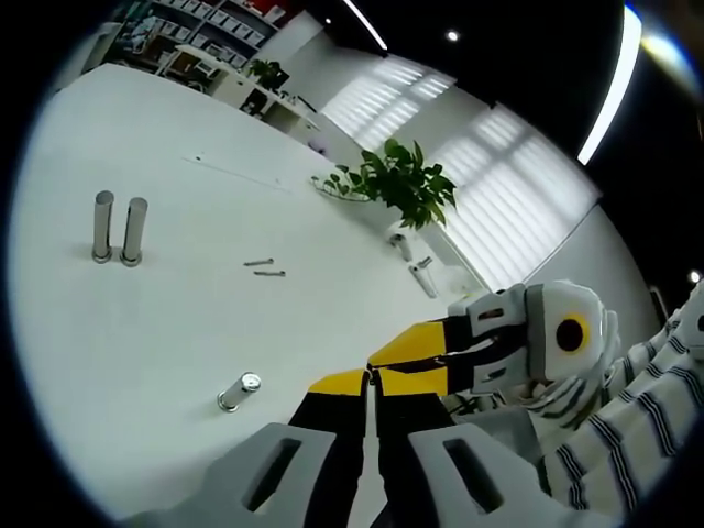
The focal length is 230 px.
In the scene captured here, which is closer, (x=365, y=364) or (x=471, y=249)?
(x=365, y=364)

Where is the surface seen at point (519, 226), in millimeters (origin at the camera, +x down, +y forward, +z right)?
(-447, 2014, 1562)

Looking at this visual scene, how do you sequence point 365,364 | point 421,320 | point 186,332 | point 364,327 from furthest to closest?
point 421,320 > point 364,327 > point 365,364 > point 186,332

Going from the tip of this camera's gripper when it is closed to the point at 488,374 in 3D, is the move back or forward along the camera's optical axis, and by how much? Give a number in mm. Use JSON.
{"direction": "forward", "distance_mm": 19}

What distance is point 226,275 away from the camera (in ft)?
0.761

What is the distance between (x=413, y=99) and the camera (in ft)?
8.641

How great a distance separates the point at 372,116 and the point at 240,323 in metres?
3.580

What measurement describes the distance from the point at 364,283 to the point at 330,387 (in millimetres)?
413

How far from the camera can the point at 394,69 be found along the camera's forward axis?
2.826 meters

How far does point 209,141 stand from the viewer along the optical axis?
0.377 m

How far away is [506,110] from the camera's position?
2.001 metres

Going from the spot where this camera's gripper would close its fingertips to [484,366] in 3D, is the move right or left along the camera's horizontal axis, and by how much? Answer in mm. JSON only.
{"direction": "right", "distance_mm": 76}

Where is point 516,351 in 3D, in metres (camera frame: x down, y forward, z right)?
(0.062, 0.143, 0.113)

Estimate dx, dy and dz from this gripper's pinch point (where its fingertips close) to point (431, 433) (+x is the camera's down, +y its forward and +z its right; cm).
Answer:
(-0.9, -6.0, 1.6)

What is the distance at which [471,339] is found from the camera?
13.8 centimetres

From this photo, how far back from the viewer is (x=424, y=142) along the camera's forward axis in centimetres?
252.1

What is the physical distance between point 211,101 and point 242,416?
951 mm

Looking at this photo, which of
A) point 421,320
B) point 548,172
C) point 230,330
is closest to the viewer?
point 230,330

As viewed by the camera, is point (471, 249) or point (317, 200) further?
point (471, 249)

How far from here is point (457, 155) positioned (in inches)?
91.68

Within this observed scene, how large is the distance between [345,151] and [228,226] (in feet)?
10.591

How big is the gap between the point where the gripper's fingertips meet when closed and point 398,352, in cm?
2.1

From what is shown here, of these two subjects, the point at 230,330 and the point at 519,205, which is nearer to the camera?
the point at 230,330

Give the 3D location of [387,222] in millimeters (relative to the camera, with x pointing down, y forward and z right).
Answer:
(-176, 866, 74)

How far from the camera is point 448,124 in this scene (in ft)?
7.789

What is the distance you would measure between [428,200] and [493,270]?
68.59 inches

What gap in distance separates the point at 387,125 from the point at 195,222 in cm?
325.3
